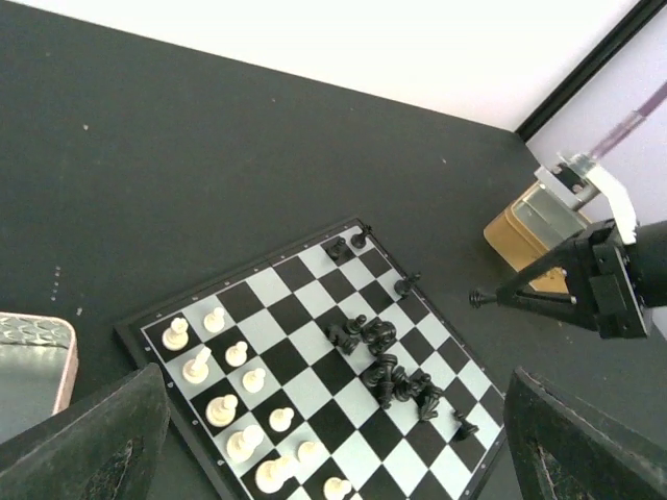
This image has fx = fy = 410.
The z-distance from the camera to point column 424, row 249 is 53 centimeters.
The estimated distance from point column 424, row 249 to point column 291, row 380 is 27 centimeters.
Point column 129, row 292 lies at roughly 33 centimeters from the camera.
The distance from the camera to point column 22, row 132 is 37 centimeters.
